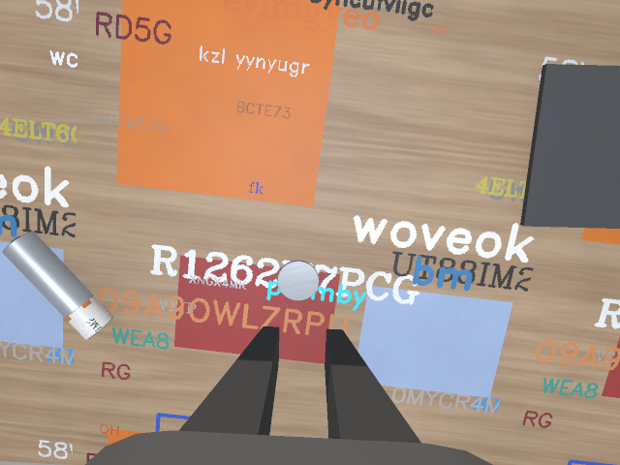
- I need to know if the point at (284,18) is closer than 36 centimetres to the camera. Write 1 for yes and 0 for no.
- 1
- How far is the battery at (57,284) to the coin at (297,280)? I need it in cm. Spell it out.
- ten centimetres
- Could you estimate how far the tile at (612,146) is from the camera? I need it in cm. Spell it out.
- eighteen centimetres
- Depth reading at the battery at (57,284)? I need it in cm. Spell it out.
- seventeen centimetres
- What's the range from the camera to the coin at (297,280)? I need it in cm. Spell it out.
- nineteen centimetres
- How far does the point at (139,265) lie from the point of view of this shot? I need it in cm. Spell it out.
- nineteen centimetres
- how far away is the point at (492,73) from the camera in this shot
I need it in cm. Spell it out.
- seventeen centimetres
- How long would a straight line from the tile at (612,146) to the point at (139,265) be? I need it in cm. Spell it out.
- twenty centimetres
